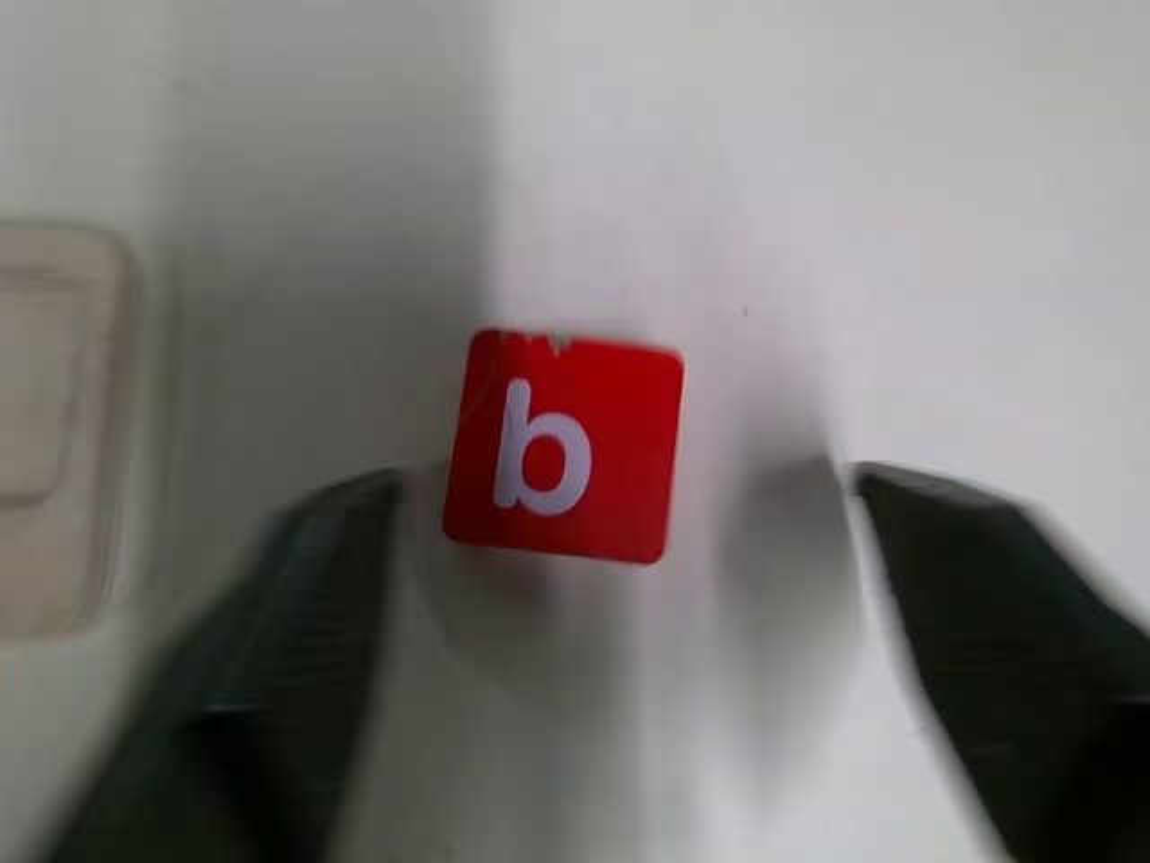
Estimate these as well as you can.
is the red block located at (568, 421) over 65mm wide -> No
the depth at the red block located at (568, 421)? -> 9.8cm
